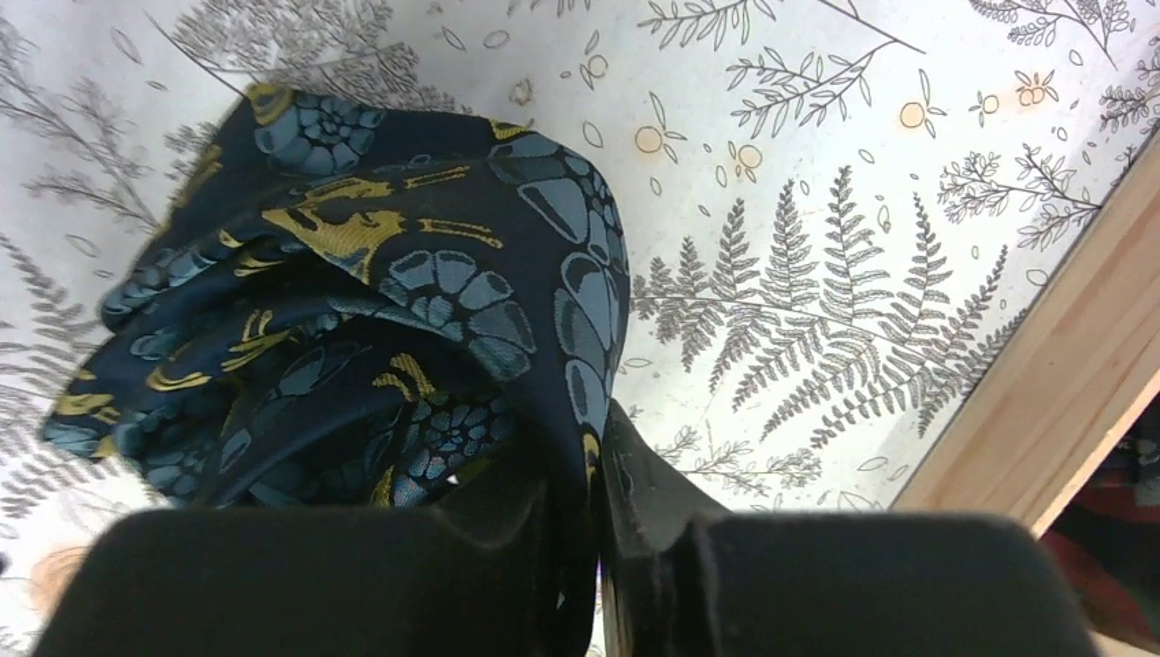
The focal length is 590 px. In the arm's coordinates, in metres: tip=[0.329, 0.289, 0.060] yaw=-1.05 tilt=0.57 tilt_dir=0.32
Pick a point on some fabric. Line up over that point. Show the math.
Fabric: pixel (441, 212)
Spot straight below the gripper: (563, 337)
Gap right in the picture ≈ -0.027 m
Gap up in the picture ≈ 0.053 m
Picture right, in the arm's axes = (cos(yaw), sin(yaw)) = (cos(-1.05), sin(-1.05)) = (0.498, -0.867)
Picture up, in the arm's axes = (-sin(yaw), cos(yaw)) = (0.867, 0.498)
Move = gap right · picture right + gap up · picture up = -0.027 · (0.498, -0.867) + 0.053 · (0.867, 0.498) = (0.033, 0.050) m
Target = tip + move = (0.329, 0.289) + (0.033, 0.050) = (0.362, 0.339) m
Distance to move = √(0.033² + 0.050²) = 0.060 m
Already lined up (within 0.02 m)? 0.060 ≥ 0.02, so no
